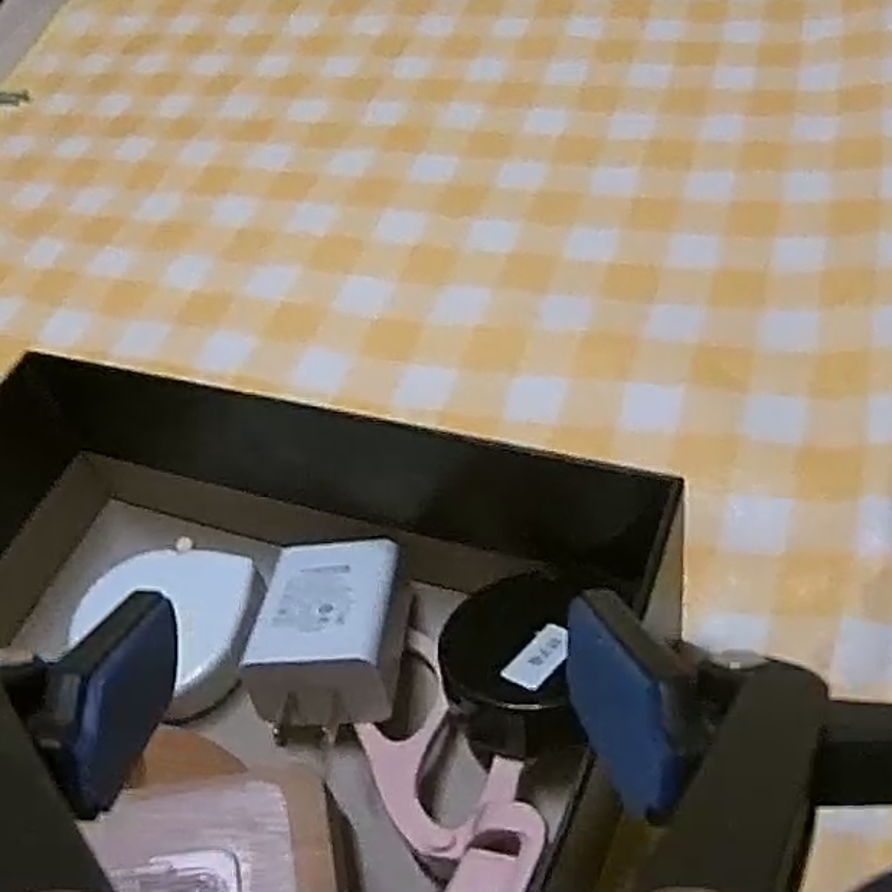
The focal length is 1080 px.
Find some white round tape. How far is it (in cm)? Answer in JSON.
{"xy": [213, 620], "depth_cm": 28.7}
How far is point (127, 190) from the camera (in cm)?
48.7
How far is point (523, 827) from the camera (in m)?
0.202
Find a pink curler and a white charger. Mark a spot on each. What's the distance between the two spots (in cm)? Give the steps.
Pink curler: at (411, 797), depth ≈ 23.6 cm
White charger: at (329, 620), depth ≈ 26.2 cm
Difference across the image ≈ 4.2 cm
Depth difference = 26.2 − 23.6 = 2.6 cm
Straight-line distance = √(difference across the image² + depth difference²) = √(4.2² + 2.6²) = 4.9 cm
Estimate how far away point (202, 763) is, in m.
0.263
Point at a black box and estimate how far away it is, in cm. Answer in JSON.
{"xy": [329, 438], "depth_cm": 27.4}
